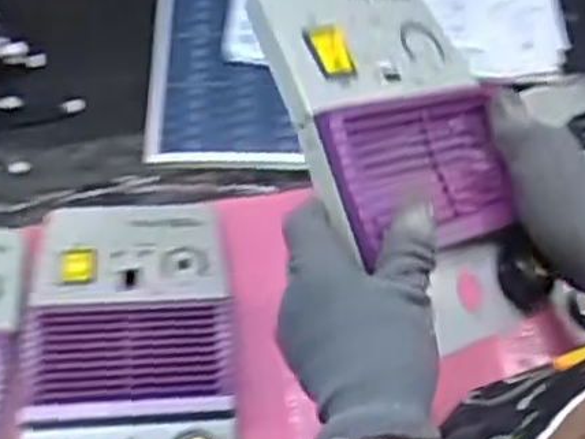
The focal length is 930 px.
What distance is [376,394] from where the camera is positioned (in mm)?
429

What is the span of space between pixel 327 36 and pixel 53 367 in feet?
1.077

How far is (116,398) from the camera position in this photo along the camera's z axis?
2.230 ft

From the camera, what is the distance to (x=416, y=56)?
1.819 ft

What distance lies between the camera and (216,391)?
2.261 ft

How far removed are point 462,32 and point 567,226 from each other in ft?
1.237

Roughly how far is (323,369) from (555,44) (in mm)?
541

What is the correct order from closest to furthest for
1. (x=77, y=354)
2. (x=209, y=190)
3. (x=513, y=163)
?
1. (x=513, y=163)
2. (x=77, y=354)
3. (x=209, y=190)

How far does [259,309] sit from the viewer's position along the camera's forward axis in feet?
2.346

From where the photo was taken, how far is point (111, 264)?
73.8cm

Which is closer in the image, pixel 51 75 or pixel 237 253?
pixel 237 253

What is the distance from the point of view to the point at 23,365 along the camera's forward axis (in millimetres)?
686

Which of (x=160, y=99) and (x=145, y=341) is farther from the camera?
(x=160, y=99)

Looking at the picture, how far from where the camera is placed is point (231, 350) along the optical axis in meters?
0.702

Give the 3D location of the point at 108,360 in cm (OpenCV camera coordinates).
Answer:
(-13.5, 10.4, 69.2)

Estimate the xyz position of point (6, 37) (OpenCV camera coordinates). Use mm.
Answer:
(-246, -156, 821)

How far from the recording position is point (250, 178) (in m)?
0.811

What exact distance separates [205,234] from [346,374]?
34.2cm

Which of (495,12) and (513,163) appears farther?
(495,12)

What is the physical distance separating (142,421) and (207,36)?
0.379m

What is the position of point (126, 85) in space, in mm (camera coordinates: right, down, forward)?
(-149, -121, 852)

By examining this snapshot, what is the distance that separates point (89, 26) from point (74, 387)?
0.420 metres

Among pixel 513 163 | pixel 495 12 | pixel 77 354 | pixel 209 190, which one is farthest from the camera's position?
pixel 495 12
